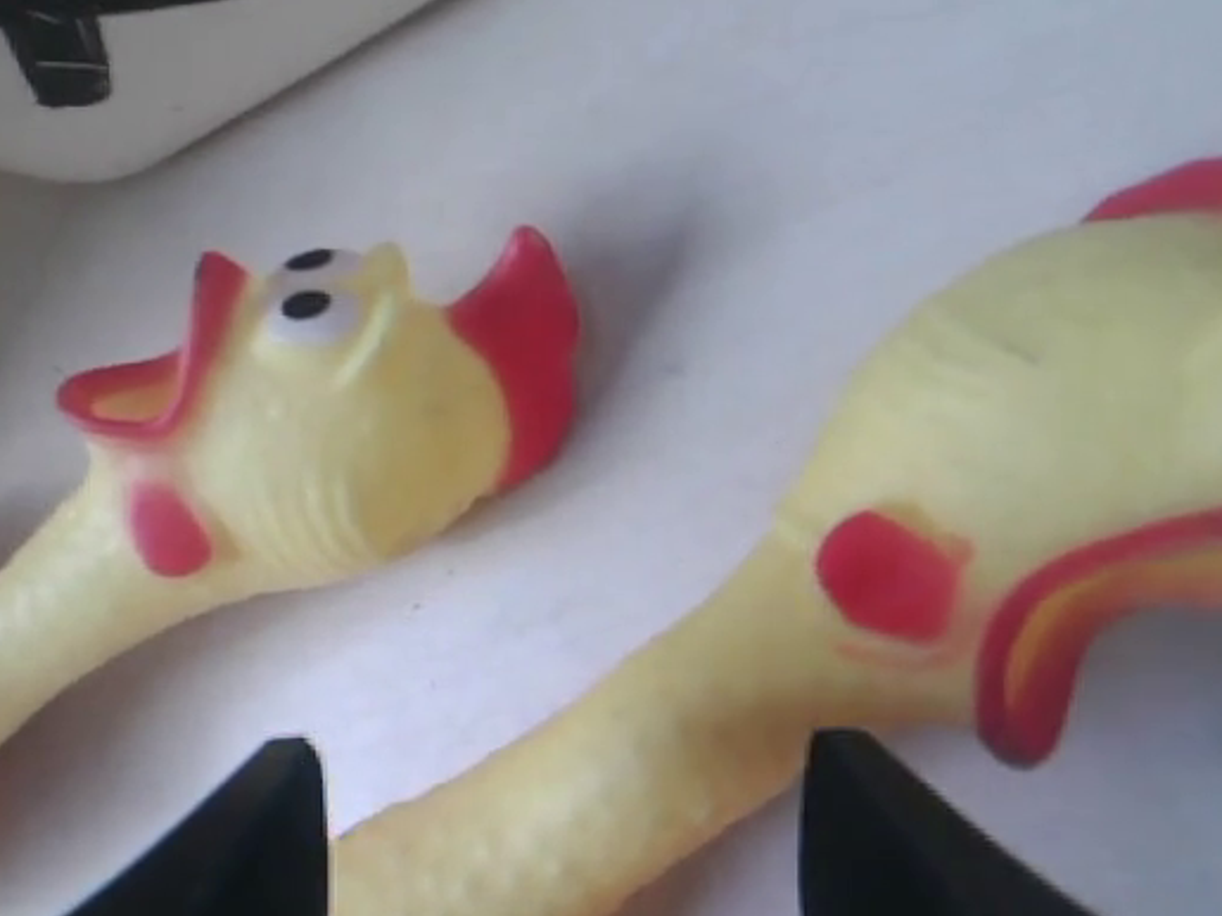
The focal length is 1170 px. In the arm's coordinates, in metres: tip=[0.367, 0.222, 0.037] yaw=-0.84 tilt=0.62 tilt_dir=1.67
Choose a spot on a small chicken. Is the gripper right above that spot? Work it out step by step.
Small chicken: at (1080, 442)
Spot straight below the gripper: (650, 773)
Offset right in the image ≈ 0.046 m
Offset up in the image ≈ 0.039 m
Image right, in the arm's axes = (cos(yaw), sin(yaw)) = (cos(-0.84), sin(-0.84)) = (0.667, -0.745)
Image up, in the arm's axes = (-sin(yaw), cos(yaw)) = (0.745, 0.667)
Move = offset right × image right + offset up × image up = 0.046 × (0.667, -0.745) + 0.039 × (0.745, 0.667) = (0.060, -0.008) m
Goal = tip + move = (0.367, 0.222) + (0.060, -0.008) = (0.427, 0.214) m
Length of the move = √(0.060² + (-0.008)²) = 0.061 m
Lined up (within 0.02 m)? 0.061 ≥ 0.02, so no
